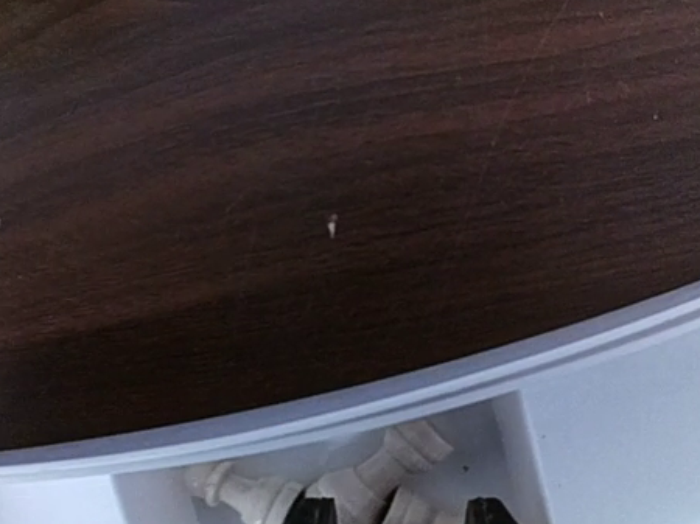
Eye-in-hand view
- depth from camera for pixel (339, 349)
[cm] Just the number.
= 12.6
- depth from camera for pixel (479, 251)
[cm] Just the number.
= 12.7
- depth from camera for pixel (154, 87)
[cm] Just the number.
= 14.2
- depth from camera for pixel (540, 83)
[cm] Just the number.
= 13.2
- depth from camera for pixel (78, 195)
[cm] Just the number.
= 13.9
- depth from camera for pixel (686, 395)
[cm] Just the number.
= 11.2
